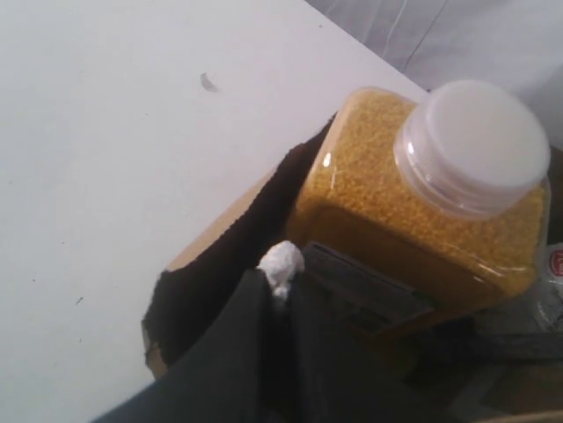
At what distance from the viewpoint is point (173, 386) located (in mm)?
67

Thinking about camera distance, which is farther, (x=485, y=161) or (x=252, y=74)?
(x=252, y=74)

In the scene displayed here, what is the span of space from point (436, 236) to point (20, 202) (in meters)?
0.399

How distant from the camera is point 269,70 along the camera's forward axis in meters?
0.542

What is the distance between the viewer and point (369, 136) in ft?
0.480

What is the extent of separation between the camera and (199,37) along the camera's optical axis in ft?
1.806

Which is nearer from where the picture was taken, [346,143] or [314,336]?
[314,336]

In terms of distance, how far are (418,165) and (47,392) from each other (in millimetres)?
350

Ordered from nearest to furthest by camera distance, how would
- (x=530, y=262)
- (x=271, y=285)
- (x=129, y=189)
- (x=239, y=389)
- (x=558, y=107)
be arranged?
1. (x=239, y=389)
2. (x=271, y=285)
3. (x=530, y=262)
4. (x=129, y=189)
5. (x=558, y=107)

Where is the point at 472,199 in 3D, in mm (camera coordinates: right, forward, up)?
(56, 127, -2)

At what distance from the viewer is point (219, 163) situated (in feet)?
1.510

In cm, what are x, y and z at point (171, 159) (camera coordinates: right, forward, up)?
(-11.5, 45.5, 3.4)

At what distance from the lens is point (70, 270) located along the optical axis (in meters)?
0.387

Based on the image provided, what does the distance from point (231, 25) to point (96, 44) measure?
16.8 centimetres

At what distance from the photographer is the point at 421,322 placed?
193 mm

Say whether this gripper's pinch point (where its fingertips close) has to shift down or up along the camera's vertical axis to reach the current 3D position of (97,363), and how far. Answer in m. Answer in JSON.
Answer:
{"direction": "down", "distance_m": 0.107}

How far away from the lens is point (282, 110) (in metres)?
0.513

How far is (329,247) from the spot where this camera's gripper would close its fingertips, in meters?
0.052

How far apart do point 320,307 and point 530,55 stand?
0.596 meters

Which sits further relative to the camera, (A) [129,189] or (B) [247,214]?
(A) [129,189]

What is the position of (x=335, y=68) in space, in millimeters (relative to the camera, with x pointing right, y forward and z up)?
(72, 564, 161)

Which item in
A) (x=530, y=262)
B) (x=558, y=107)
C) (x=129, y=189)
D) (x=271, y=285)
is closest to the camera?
(x=271, y=285)

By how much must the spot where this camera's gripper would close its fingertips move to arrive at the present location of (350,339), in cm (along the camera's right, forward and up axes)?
(1.4, -3.4, 0.3)

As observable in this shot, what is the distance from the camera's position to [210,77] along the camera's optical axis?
1.705 feet

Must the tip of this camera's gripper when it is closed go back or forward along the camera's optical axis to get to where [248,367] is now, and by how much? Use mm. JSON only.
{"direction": "back", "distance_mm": 46}

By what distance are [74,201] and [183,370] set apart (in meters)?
0.390

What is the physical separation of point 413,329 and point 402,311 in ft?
0.066
